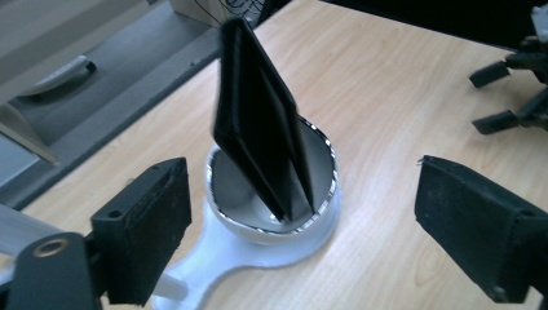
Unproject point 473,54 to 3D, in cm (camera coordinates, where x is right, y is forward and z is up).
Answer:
(31.3, 43.7, 15.8)

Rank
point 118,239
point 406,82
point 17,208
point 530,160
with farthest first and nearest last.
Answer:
point 17,208 > point 406,82 > point 530,160 > point 118,239

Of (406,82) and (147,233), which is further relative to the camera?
(406,82)

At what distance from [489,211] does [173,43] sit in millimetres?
1807

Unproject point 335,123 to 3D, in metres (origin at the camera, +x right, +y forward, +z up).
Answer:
(0.088, 0.406, 0.046)

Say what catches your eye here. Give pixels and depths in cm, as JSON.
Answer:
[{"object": "shiny metal cup", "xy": [323, 168], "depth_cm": 29.9}]

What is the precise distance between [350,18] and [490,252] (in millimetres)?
565

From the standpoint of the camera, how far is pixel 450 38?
467mm

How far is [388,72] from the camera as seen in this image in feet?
1.464

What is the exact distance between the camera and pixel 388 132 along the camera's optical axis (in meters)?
0.383

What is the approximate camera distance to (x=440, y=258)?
0.937 ft

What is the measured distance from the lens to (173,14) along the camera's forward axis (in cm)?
179.6

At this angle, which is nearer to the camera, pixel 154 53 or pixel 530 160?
pixel 530 160

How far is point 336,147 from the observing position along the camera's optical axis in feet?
1.255

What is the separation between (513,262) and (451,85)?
425mm

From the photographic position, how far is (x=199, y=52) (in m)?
1.540

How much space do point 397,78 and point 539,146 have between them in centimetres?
19.6

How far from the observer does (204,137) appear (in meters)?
0.432
